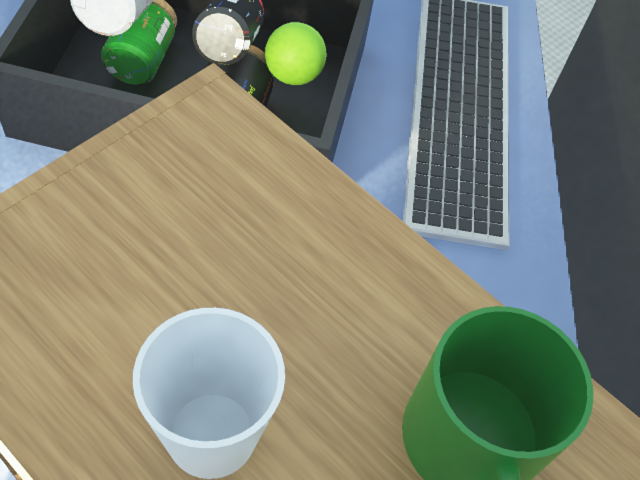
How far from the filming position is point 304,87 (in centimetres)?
108.2

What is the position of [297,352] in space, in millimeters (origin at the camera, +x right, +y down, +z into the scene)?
(-13, 65, 464)

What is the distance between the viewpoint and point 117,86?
41.32 inches

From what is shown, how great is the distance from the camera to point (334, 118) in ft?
2.958

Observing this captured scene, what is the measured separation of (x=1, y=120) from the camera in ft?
3.164

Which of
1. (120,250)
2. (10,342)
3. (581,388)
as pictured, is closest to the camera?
(581,388)

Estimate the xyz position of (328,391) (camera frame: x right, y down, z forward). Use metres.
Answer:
(0.005, 0.086, 0.453)

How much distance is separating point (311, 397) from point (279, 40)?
610mm

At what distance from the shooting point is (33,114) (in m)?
0.941

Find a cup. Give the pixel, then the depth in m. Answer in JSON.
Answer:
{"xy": [209, 388], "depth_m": 0.435}

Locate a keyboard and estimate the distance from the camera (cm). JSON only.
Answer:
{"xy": [460, 125], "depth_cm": 105.8}

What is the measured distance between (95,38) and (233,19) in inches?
11.80

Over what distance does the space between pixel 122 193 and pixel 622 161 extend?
882 millimetres

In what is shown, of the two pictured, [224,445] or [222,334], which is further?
[222,334]

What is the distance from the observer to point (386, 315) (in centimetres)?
48.3

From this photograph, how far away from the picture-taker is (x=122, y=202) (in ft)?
1.667

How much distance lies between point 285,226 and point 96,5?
553mm

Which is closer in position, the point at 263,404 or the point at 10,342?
the point at 263,404

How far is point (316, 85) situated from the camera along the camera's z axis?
42.78 inches
